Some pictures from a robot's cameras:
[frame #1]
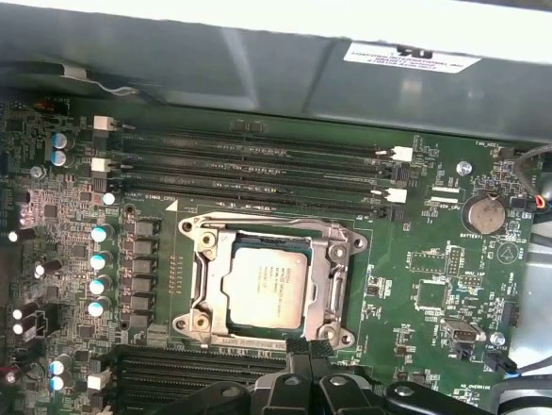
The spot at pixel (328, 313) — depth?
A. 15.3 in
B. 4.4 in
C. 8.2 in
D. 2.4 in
C.
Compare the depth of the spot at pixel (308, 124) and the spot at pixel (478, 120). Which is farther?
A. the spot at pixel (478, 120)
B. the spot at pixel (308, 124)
B.
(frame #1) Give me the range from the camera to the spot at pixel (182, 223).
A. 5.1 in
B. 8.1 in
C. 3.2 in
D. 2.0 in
B.
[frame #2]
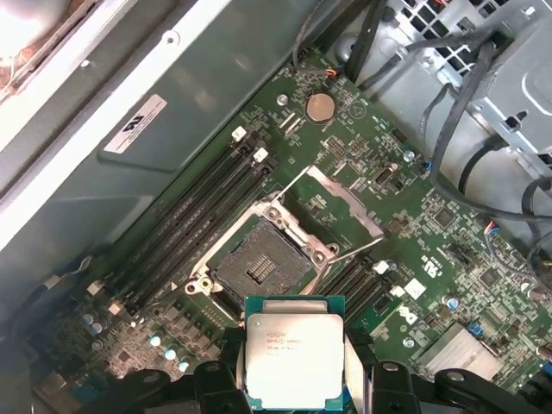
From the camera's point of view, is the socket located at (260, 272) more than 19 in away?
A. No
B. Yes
A.
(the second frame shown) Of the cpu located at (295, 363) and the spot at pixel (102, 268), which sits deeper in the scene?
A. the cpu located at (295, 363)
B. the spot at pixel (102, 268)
B.
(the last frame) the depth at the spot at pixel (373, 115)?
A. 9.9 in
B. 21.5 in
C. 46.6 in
A.
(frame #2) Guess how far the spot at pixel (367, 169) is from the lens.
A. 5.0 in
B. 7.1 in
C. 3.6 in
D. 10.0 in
D.
